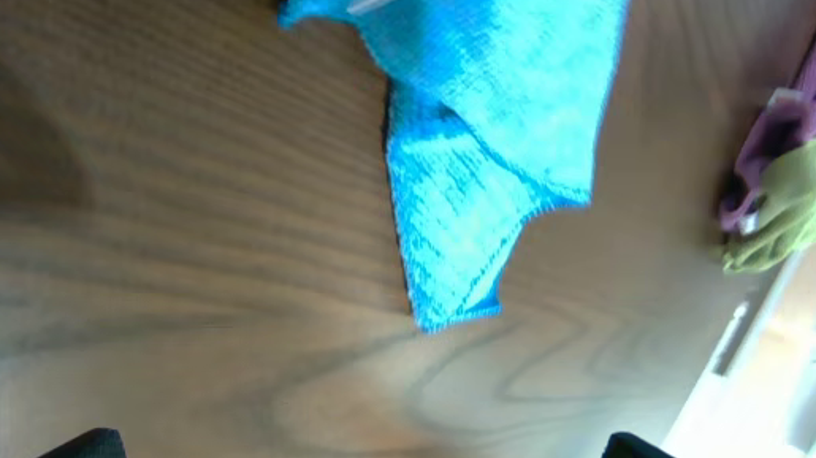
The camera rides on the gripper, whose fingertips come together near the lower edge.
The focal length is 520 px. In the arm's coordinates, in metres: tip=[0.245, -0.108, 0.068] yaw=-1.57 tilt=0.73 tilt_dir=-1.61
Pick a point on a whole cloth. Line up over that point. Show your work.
Whole cloth: pixel (496, 57)
Spot straight below the gripper: (165, 291)
Gap right in the picture ≈ 0.092 m
Gap up in the picture ≈ 0.061 m
Picture right, in the arm's axes = (cos(yaw), sin(yaw)) = (cos(-1.57), sin(-1.57)) = (0.001, -1.000)
Picture up, in the arm's axes = (-sin(yaw), cos(yaw)) = (1.000, 0.001)
Move = gap right × picture right + gap up × picture up = 0.092 × (0.001, -1.000) + 0.061 × (1.000, 0.001) = (0.061, -0.092) m
New position = tip + move = (0.245, -0.108) + (0.061, -0.092) = (0.306, -0.200) m
Distance to move = √(0.061² + (-0.092)²) = 0.110 m
Lined up before the move (within 0.02 m)? 0.110 ≥ 0.02, so no
